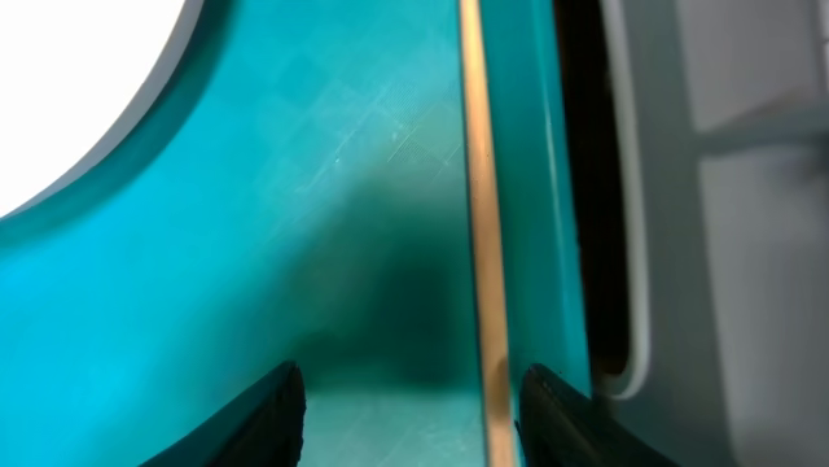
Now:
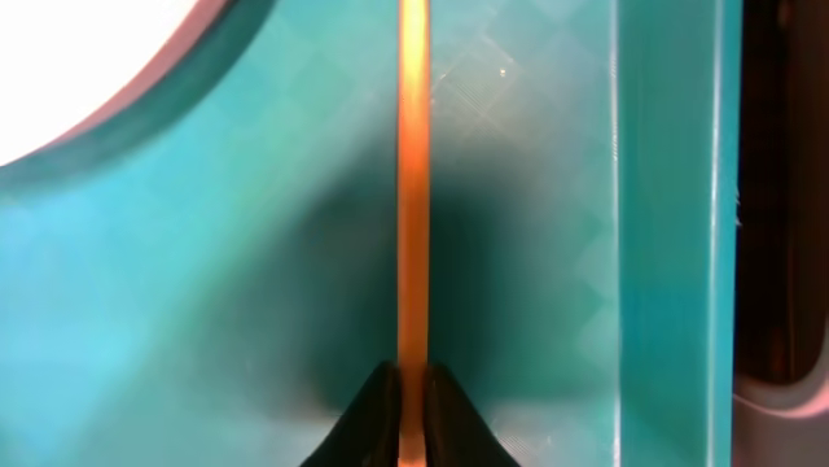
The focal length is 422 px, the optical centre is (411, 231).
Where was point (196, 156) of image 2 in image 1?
[141, 216]
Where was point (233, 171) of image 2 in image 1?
[174, 227]
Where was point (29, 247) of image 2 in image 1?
out of view
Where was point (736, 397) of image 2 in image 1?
[595, 387]
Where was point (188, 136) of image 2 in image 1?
[134, 200]
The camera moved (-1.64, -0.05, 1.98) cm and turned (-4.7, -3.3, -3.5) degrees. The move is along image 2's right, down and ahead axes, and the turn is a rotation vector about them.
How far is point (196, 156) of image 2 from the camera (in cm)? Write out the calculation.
Match in image 1: (141, 216)
Lens distortion: small
Without the rotation = (141, 216) rotated by (4.7, 3.3, 3.5) degrees = (175, 167)
Disparity in x = 175 - 196 = -21 px
Pixels from centre = 175 - 411 = -236 px
Depth = (focal length * move right - pixels from centre * move ahead) / disparity = (422 * (-1.64) - (-236) * 1.98) / (-21) = (-692.08 - (-467.28)) / (-21) = -224.8 / (-21) = 10.7 cm
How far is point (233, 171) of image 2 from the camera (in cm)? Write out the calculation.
Match in image 1: (174, 227)
Lens distortion: small
Without the rotation = (174, 227) rotated by (4.7, 3.3, 3.5) degrees = (206, 180)
Disparity in x = 206 - 233 = -27 px
Pixels from centre = 206 - 411 = -205 px
Depth = (focal length * move right - pixels from centre * move ahead) / disparity = (422 * (-1.64) - (-205) * 1.98) / (-27) = (-692.08 - (-405.9)) / (-27) = -286.18 / (-27) = 10.6 cm
